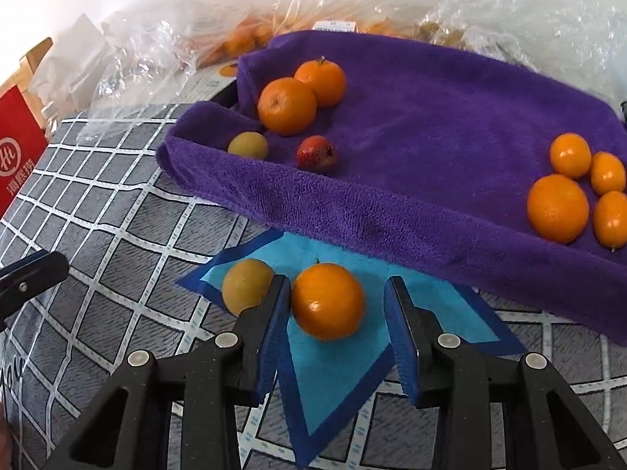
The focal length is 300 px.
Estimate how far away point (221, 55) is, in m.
0.32
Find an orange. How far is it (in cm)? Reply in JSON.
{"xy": [328, 301], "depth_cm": 10.6}
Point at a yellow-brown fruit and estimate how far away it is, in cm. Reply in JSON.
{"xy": [245, 284], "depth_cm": 11.8}
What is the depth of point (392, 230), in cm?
12.7
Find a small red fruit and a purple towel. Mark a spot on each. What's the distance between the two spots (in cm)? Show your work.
Small red fruit: at (315, 151), depth ≈ 16.5 cm
Purple towel: at (427, 130), depth ≈ 19.9 cm
Gap in the image plane ≈ 7.9 cm
Depth gap = 19.9 − 16.5 = 3.4 cm
Total distance = √(gap in the image plane² + depth gap²) = √(7.9² + 3.4²) = 8.6 cm
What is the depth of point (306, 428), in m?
0.10
